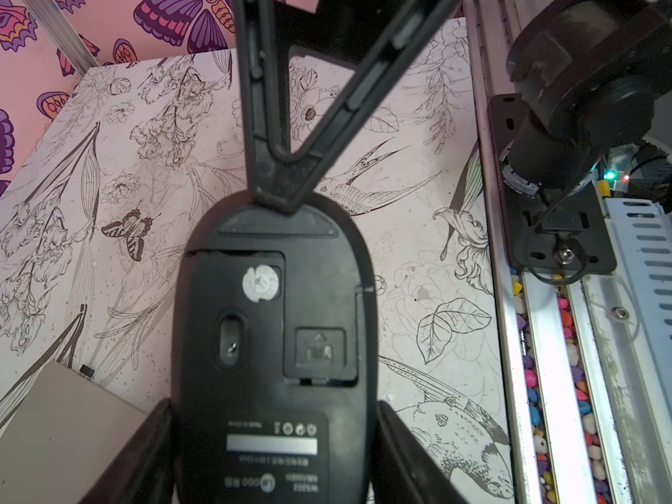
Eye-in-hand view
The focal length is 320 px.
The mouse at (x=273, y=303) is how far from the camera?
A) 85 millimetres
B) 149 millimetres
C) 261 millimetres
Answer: A)
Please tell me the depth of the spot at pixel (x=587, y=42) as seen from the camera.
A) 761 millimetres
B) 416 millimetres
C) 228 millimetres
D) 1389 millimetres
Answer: C)
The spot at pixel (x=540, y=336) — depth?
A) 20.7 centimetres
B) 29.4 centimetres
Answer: B)
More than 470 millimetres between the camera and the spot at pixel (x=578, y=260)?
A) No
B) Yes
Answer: A)
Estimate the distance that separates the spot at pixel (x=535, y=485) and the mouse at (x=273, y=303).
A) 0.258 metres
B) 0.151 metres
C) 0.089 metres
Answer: A)
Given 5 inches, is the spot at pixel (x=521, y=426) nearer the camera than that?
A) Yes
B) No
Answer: B)
